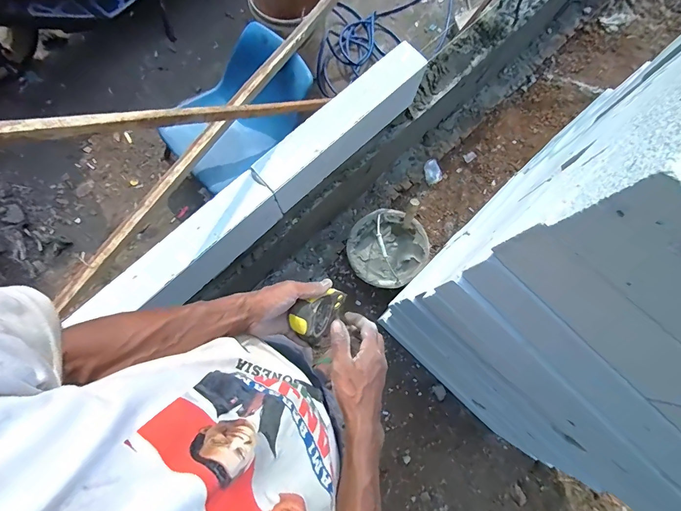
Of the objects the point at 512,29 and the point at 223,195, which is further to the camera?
the point at 512,29

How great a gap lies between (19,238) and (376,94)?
1.64m

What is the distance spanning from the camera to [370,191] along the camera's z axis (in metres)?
1.52

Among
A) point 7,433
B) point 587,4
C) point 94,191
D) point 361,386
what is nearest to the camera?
point 7,433

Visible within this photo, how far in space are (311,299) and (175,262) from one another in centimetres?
51.3

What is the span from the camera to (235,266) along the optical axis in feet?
3.69

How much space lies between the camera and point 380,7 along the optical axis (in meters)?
1.91

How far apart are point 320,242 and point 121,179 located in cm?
98.0

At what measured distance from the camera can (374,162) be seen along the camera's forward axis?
132.2 centimetres

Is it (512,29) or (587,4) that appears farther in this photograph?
(587,4)

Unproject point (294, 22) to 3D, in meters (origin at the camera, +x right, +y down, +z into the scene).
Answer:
(-0.180, -0.905, 1.369)

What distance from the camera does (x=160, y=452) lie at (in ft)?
0.69

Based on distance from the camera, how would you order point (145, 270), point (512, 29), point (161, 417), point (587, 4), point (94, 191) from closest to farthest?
point (161, 417) → point (145, 270) → point (512, 29) → point (94, 191) → point (587, 4)

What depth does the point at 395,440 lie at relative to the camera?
1.36 m

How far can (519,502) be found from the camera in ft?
4.25

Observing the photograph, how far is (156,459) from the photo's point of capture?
204 mm

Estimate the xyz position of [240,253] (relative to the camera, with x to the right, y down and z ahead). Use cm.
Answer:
(-31.3, -0.5, 110.1)

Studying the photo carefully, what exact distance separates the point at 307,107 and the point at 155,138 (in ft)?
3.23

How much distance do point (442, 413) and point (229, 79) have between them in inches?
60.50

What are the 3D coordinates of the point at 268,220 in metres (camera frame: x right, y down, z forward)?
(-0.217, -0.106, 1.065)

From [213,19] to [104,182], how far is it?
3.058ft

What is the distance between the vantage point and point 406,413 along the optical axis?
1376mm

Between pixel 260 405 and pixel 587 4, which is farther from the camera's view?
pixel 587 4
